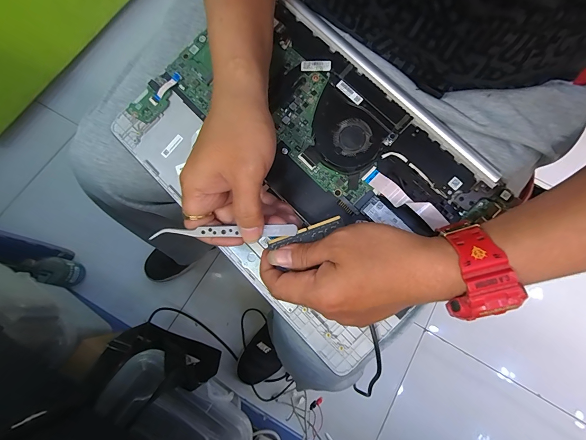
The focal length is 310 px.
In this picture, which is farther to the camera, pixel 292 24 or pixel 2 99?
pixel 2 99

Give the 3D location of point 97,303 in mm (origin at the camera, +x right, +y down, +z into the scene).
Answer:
(-519, 222, 809)

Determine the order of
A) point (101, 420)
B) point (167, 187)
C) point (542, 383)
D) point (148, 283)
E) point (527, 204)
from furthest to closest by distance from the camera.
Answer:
point (542, 383) > point (148, 283) > point (101, 420) > point (167, 187) > point (527, 204)

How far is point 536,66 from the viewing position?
0.874ft

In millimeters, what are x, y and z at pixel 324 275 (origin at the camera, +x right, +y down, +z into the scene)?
(23, 40, 221)

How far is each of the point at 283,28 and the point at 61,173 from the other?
3.362 ft

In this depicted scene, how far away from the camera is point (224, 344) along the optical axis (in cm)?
81.4

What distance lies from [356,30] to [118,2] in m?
1.083

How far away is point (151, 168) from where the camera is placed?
0.321 m

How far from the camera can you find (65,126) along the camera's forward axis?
37.24 inches

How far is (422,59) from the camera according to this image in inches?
11.06

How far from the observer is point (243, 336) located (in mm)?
810

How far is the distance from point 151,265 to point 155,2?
96.7 cm

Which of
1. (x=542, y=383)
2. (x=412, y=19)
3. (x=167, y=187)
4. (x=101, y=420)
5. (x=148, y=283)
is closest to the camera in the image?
(x=412, y=19)

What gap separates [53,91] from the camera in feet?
3.051

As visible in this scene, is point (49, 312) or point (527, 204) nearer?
point (527, 204)

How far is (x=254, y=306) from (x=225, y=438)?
38.9 cm

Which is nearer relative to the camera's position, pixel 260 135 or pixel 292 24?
pixel 260 135

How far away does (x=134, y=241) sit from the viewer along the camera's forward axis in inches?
38.41

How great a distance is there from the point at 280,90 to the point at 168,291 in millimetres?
722

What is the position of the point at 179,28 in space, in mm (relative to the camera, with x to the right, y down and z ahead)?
(-127, -214, 342)

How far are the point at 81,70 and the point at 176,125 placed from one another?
0.933 meters

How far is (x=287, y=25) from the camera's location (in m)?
0.319
